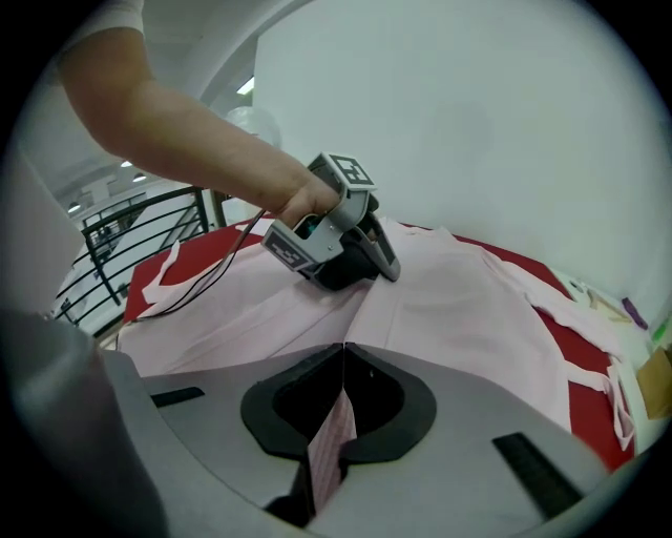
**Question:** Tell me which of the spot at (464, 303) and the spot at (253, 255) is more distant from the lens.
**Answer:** the spot at (253, 255)

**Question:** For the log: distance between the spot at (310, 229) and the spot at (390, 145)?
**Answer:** 57.9 cm

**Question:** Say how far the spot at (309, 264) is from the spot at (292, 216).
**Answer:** 4.9 cm

